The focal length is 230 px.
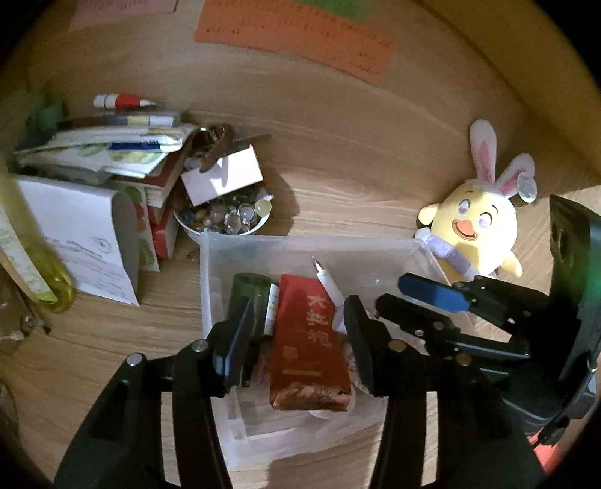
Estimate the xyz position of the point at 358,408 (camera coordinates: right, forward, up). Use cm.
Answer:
(5.6, 17.7, -15.9)

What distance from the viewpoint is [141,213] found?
16.1 centimetres

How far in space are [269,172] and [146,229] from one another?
0.165 m

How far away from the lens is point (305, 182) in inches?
11.99

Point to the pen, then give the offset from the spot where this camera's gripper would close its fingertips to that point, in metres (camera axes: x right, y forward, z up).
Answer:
[328,288], offset (0.026, 0.081, -0.007)

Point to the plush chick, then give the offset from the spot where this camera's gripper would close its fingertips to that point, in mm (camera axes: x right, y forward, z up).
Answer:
(475, 230), offset (260, 139, 55)

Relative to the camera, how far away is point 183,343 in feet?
0.576

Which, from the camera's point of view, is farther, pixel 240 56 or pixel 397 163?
pixel 397 163

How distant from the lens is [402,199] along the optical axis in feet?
1.177

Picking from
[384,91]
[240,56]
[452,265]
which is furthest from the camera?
[452,265]

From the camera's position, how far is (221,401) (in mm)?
97

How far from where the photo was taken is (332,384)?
0.139 meters

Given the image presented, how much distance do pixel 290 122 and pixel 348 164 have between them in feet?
0.326

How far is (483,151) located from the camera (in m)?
0.260

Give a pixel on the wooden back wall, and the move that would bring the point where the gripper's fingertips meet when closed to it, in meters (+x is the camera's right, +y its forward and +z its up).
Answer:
(338,124), offset (0.046, 0.117, 0.177)

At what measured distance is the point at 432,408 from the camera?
0.186m

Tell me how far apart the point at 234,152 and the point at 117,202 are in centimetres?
11.2

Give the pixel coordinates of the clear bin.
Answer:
(205, 278)

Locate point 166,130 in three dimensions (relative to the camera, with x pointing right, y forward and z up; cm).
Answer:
(-10.7, 14.7, 9.1)

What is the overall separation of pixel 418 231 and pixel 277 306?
294mm

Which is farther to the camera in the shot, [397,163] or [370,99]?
[397,163]

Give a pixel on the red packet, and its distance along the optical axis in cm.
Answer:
(306,339), 16.9 cm
